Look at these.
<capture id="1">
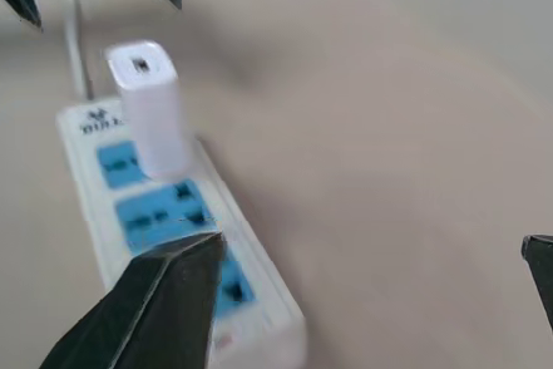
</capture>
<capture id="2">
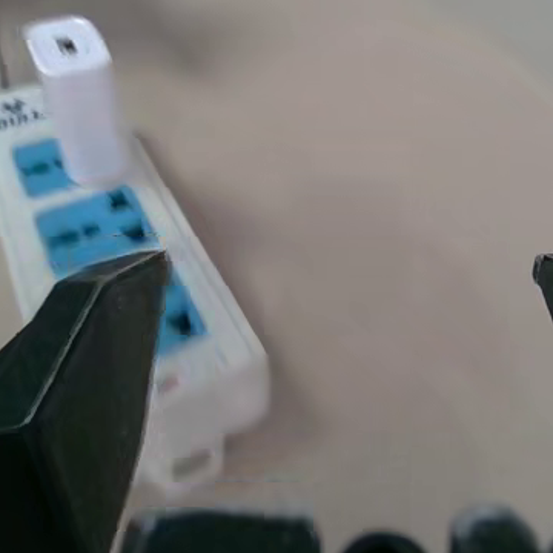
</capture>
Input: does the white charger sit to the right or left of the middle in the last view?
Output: left
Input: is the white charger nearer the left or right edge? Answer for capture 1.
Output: left
